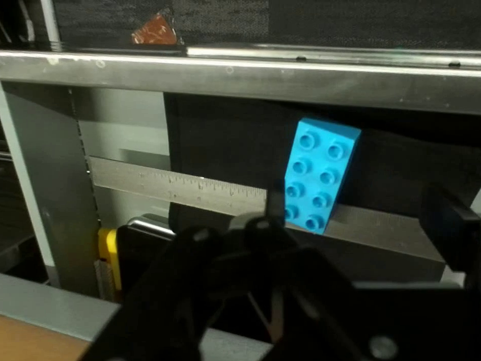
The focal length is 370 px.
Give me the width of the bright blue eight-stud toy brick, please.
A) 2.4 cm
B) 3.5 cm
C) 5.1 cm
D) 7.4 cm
B)
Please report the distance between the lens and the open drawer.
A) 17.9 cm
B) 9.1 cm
A)
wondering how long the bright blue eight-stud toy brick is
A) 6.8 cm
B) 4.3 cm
A)
